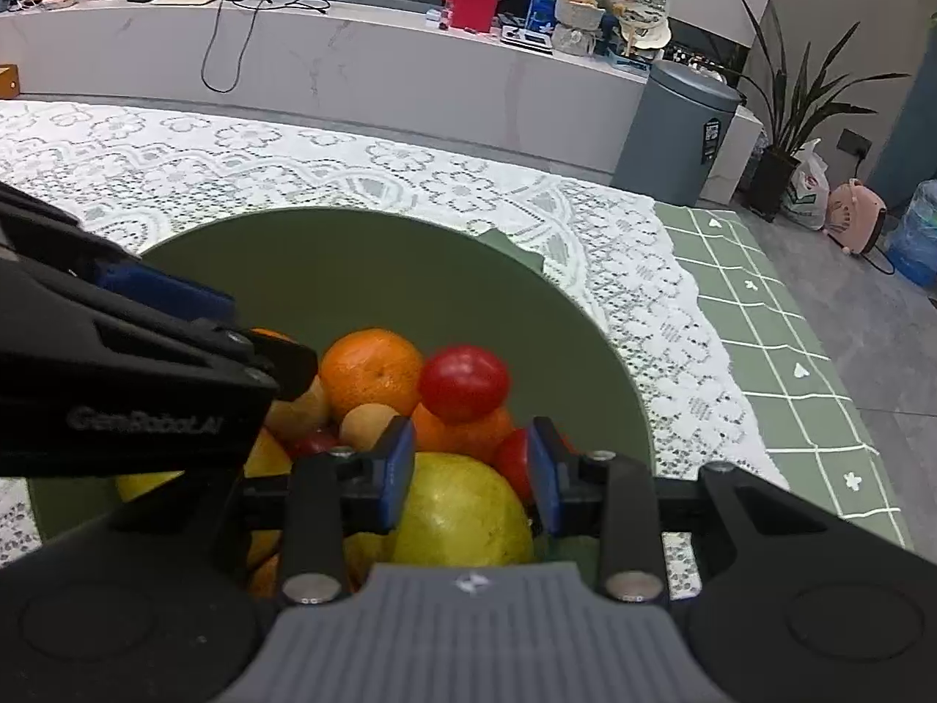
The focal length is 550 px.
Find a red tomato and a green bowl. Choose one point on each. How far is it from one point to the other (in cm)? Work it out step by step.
Red tomato: pixel (464, 383), depth: about 17.9 cm
Green bowl: pixel (317, 277), depth: about 23.0 cm
Offset across the image: about 7.4 cm
Depth offset = 23.0 - 17.9 = 5.1 cm
Straight-line distance = sqrt(offset across the image^2 + depth offset^2) = sqrt(7.4^2 + 5.1^2) = 9.0 cm
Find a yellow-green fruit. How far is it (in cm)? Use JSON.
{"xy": [464, 515], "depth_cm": 15.3}
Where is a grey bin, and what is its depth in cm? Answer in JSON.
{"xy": [684, 115], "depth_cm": 121.8}
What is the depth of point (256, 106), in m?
1.444
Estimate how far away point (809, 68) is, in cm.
150.9
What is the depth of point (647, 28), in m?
1.451
